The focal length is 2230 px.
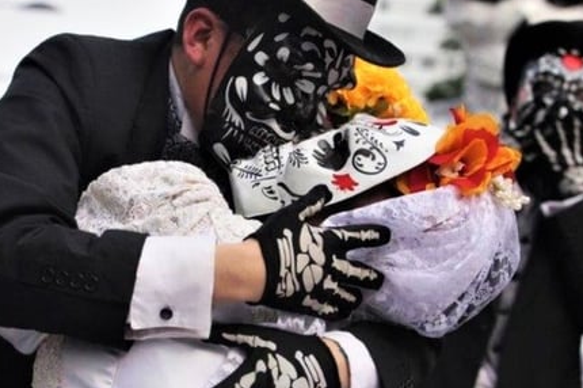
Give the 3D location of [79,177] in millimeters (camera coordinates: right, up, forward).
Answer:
(-343, 27, 3606)

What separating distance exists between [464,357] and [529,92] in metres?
0.95

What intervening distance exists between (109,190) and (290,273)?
1.21 ft

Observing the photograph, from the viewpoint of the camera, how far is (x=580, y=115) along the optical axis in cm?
653

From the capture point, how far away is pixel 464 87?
11955 mm

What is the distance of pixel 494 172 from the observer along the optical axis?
3.56 meters

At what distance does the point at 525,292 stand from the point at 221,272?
3259mm

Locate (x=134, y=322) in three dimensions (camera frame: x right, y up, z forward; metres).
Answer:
(-0.23, -0.19, 3.27)

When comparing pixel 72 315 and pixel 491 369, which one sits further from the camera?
pixel 491 369

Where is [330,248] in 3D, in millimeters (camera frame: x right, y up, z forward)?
(58, -83, 3360)

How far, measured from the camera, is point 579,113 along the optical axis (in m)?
6.54

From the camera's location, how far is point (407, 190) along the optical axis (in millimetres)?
3568

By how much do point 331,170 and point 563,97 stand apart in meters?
3.16

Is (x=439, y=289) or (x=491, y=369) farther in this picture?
(x=491, y=369)

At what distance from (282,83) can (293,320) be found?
40 cm

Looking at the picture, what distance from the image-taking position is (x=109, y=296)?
128 inches

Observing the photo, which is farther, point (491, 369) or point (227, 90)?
point (491, 369)

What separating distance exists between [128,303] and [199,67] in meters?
0.59

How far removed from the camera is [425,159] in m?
3.56

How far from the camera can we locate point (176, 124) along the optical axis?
375 cm

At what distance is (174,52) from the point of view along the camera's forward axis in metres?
3.80
